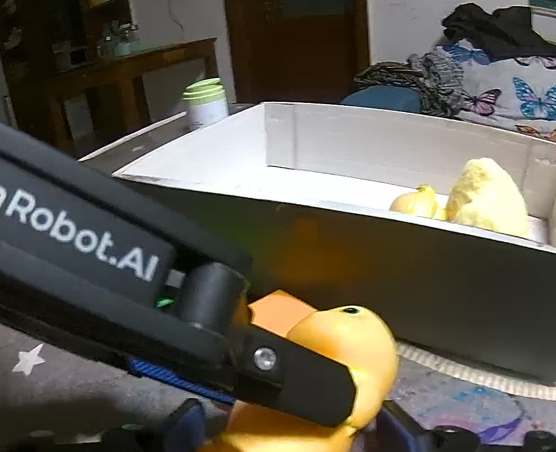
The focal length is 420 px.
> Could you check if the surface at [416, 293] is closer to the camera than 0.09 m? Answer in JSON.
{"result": false}
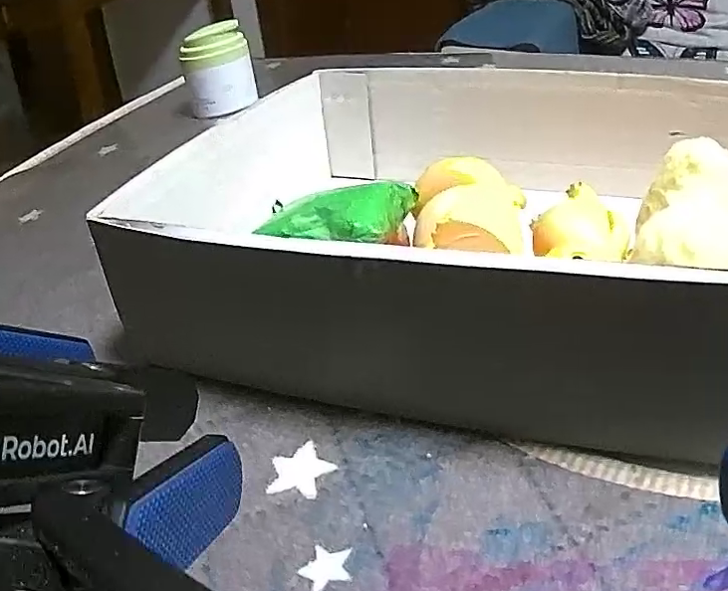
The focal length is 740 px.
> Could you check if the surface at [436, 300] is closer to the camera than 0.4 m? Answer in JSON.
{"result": true}
